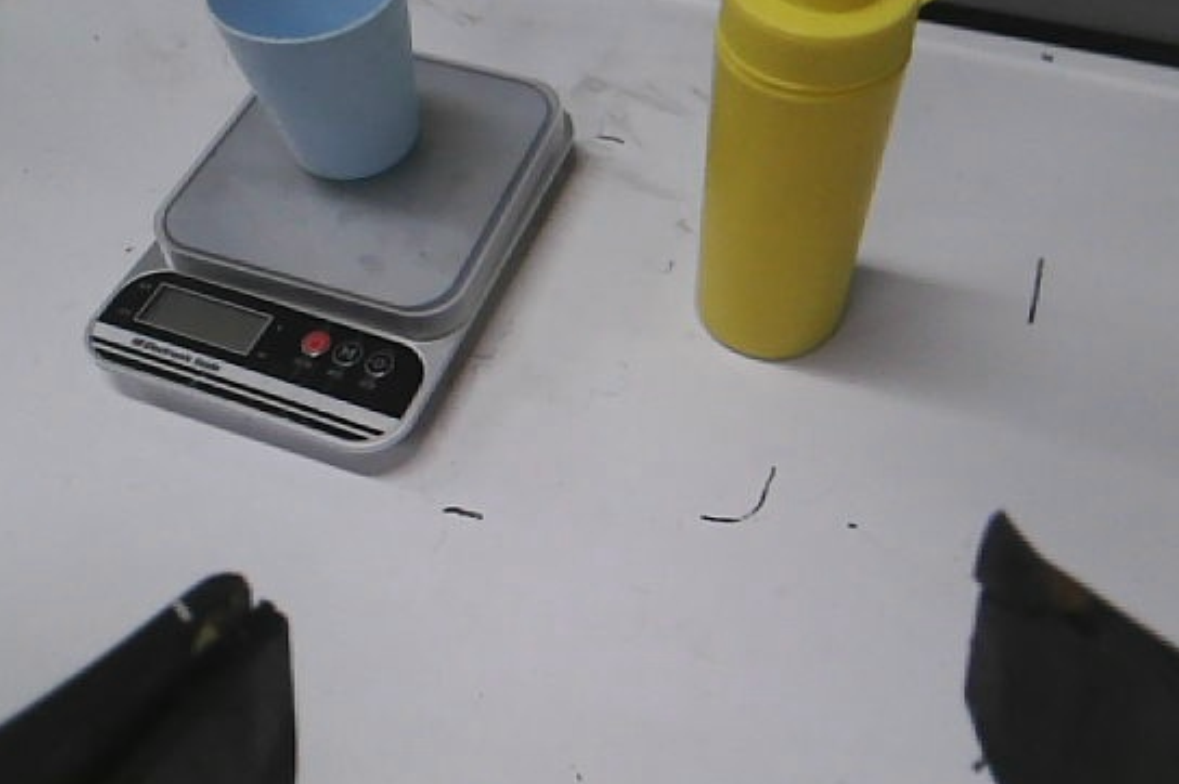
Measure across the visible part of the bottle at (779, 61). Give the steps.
Actual size ≈ 6.4 cm
Endpoints: (715, 35), (895, 109)
Size in the image = √((895 - 715)² + (109 - 35)²) = 195 px
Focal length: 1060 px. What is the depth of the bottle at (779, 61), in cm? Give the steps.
Depth = focal length · actual size / size in the image = 1060 · 6.4 / 195 = 34.8 cm
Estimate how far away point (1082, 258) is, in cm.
47.7
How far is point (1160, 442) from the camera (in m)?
0.420
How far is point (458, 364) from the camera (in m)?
0.448
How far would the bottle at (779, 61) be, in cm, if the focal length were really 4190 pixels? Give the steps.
Depth = focal length · actual size / size in the image = 4190 · 6.4 / 195 = 137.5 cm
